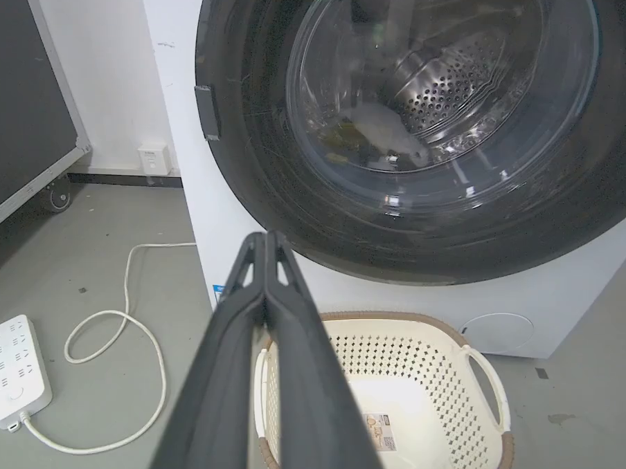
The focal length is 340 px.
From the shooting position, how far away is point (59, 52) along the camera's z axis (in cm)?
88.5

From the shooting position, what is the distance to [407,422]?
0.568 meters

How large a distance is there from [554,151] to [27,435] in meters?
0.875

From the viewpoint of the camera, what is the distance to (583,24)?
325 mm

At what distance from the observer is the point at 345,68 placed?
39.0 cm

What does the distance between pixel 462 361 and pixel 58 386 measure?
0.706m

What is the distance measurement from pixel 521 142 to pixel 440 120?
9.5cm

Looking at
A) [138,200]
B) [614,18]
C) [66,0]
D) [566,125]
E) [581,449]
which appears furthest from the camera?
[138,200]

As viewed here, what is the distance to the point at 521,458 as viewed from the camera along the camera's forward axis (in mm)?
544

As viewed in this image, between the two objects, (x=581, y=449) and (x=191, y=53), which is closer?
(x=191, y=53)

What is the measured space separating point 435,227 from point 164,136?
92.4 centimetres

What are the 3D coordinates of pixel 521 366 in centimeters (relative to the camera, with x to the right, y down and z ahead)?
(37.6, 24.1, 66.4)

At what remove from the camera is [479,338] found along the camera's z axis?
2.027ft

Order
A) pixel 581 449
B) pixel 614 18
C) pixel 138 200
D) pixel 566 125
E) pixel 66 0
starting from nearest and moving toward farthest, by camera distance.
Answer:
pixel 614 18, pixel 566 125, pixel 581 449, pixel 66 0, pixel 138 200

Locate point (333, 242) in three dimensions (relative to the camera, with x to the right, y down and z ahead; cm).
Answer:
(2.6, 1.1, 45.9)

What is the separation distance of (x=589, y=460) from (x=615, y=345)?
0.257m

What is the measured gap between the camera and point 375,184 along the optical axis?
469mm

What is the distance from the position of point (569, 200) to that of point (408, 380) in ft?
1.236

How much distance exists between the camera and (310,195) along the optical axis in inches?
17.08

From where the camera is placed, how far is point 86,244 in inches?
35.95

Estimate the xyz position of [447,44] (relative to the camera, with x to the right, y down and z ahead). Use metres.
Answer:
(0.145, -0.205, 0.372)

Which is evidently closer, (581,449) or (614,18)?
(614,18)
